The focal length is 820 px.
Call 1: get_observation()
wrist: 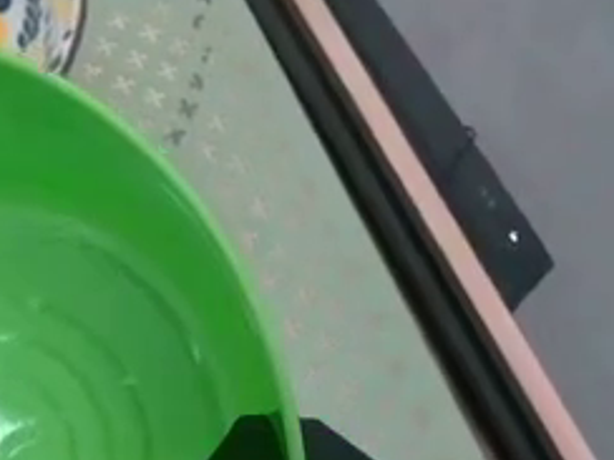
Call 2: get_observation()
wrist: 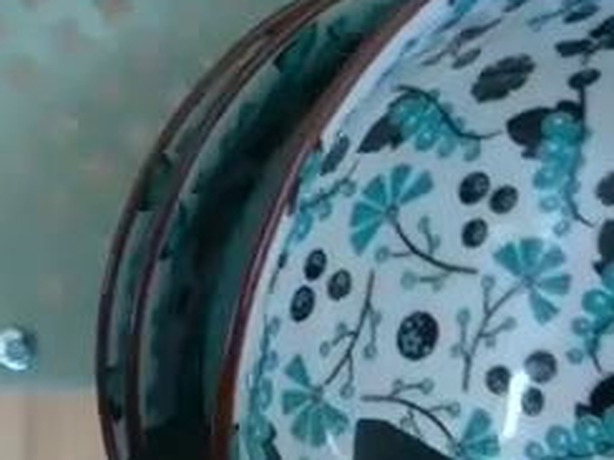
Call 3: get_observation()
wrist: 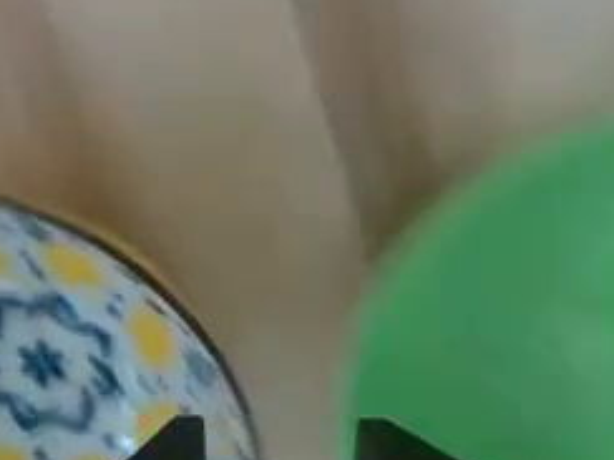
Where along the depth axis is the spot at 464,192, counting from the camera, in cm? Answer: 19.5 centimeters.
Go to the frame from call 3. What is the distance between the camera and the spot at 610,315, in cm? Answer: 19.8 centimeters.
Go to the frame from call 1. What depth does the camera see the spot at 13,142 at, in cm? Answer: 11.9 centimeters.
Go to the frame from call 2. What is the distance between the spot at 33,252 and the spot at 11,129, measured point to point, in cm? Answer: 4.5 centimeters.
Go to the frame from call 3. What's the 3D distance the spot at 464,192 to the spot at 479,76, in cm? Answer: 2.6 centimeters.
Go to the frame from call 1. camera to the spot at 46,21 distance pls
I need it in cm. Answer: 23.0 centimeters.
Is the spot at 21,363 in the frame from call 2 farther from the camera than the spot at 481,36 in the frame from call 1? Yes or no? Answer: No.
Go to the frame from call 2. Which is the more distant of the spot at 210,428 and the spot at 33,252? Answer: The spot at 33,252.
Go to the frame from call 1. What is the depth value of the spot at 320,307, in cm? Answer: 39.7 centimeters.
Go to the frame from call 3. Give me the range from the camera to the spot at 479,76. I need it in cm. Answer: 18.7 centimeters.
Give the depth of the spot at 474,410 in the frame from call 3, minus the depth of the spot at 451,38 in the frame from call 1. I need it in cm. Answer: -126.8 centimeters.
